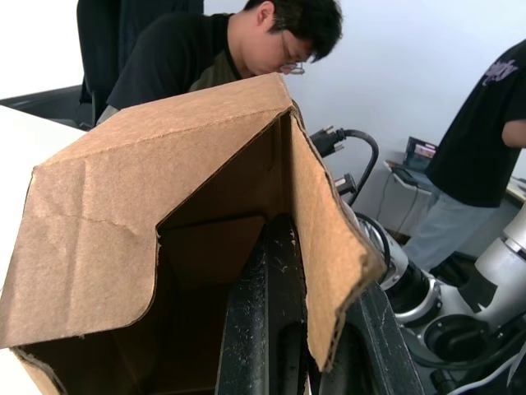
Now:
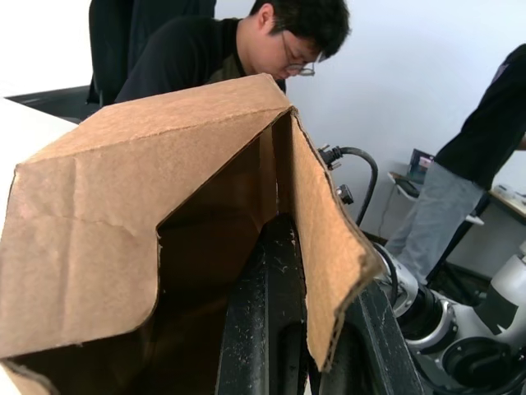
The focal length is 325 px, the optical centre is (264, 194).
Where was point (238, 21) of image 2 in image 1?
[229, 17]
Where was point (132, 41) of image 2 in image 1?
[122, 39]
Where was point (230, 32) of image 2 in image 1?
[221, 28]
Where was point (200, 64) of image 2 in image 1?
[191, 61]
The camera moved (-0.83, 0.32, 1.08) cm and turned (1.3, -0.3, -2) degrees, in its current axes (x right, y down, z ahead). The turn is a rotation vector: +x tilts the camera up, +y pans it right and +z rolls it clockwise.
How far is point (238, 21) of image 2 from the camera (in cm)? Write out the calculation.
Same point in image 1: (229, 17)
Lens distortion: small
Corrected for the turn = (229, 17) rotated by (-1.3, 0.3, 2) degrees = (237, 25)
Shift in y = 25 - 21 = 4 px, too small to triangulate
Depth ≈ 94.8 cm
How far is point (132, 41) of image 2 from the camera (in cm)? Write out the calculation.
Same point in image 1: (122, 39)
Lens distortion: small
Corrected for the turn = (122, 39) rotated by (-1.3, 0.3, 2) degrees = (131, 44)
Shift in y = 44 - 41 = 3 px, too small to triangulate
Depth ≈ 94.3 cm
